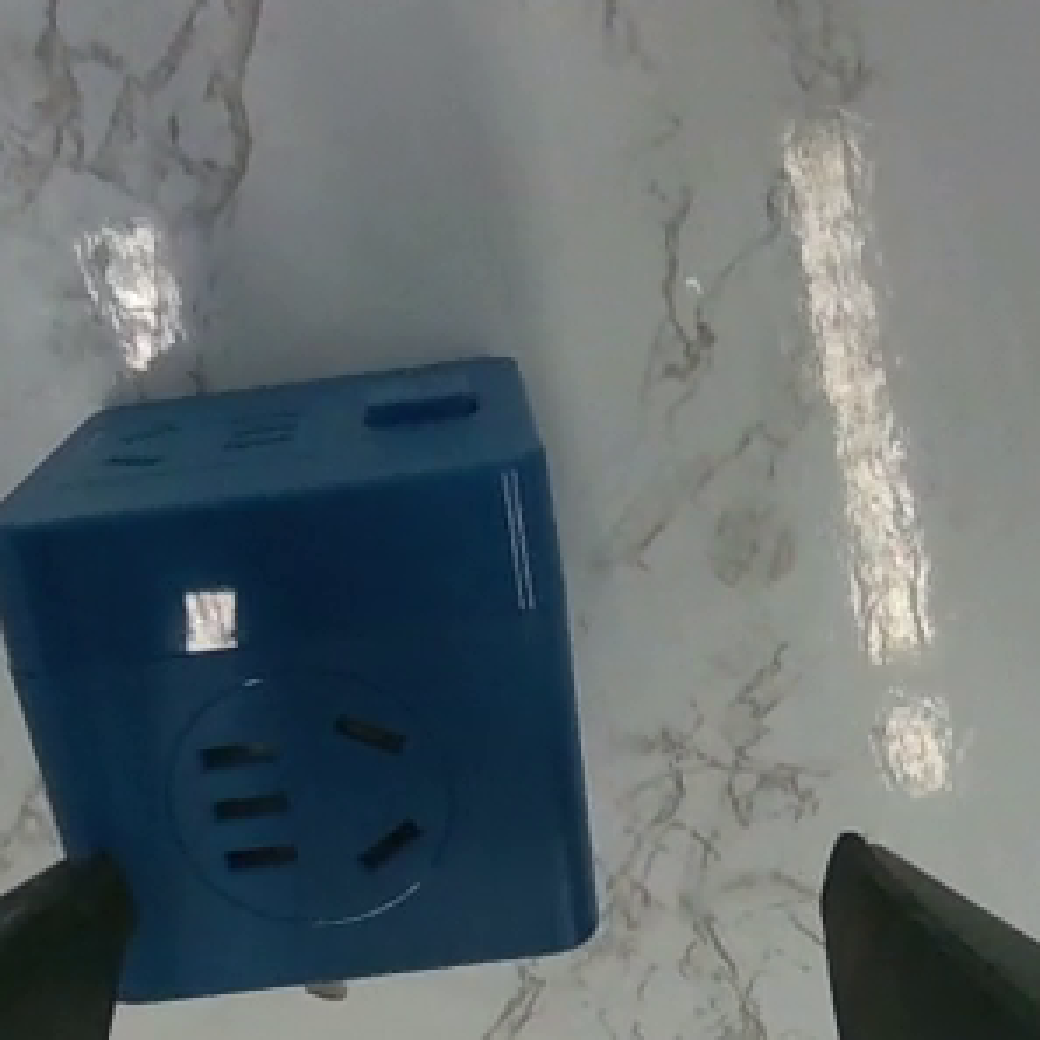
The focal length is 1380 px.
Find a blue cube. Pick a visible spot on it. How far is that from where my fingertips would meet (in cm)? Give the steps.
Where the fingertips would meet: pixel (467, 884), depth ≈ 14.9 cm
Blue cube: pixel (278, 600), depth ≈ 14.1 cm
Ahead = object depth - fingertip depth = 14.1 - 14.9 = -0.8 cm
Right of the fingertips ≈ -1.9 cm
Down from the fingertips ≈ -3.0 cm
Straight-line distance = √(ahead² + right² + down²) = √((-0.8)² + (-1.9)² + (-3.0)²) = 3.6 cm
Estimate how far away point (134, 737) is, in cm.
14.6
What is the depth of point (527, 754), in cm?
14.7
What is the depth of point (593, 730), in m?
0.212
